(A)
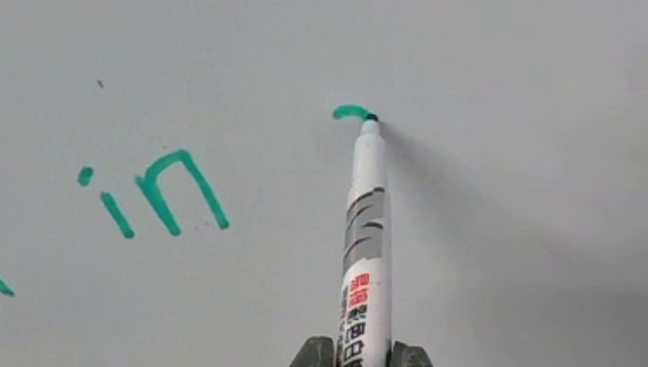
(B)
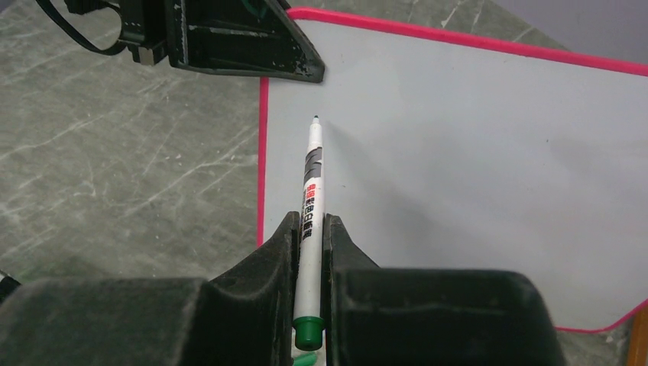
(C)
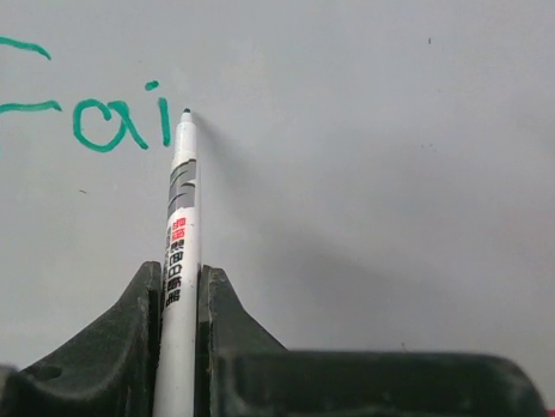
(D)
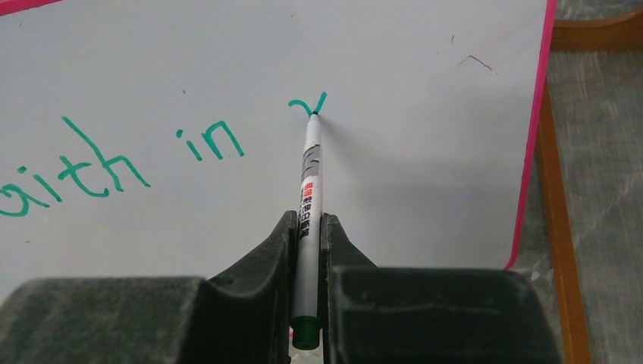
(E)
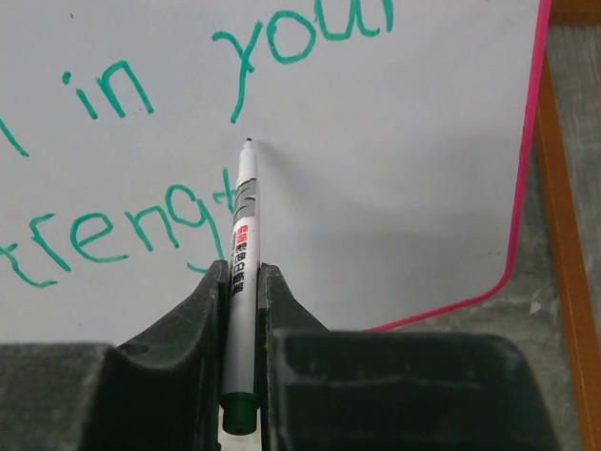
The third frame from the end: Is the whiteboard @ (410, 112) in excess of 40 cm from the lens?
no

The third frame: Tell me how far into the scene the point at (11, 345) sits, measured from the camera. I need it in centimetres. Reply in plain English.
The point at (11, 345) sits 25.9 cm from the camera.

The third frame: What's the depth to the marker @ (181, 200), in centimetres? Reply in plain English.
The photo places the marker @ (181, 200) at a depth of 15.3 cm.

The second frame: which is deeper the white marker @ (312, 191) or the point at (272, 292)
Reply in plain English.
Between the white marker @ (312, 191) and the point at (272, 292), the object deeper in the scene is the white marker @ (312, 191).

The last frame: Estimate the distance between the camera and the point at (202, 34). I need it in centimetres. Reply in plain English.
The point at (202, 34) is at a depth of 17.4 cm.

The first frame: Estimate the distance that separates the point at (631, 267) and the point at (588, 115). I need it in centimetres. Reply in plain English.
Going straight from the point at (631, 267) to the point at (588, 115) covers 5.6 cm.

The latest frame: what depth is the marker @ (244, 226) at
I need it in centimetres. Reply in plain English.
From the lens, the marker @ (244, 226) is about 14.9 cm away.

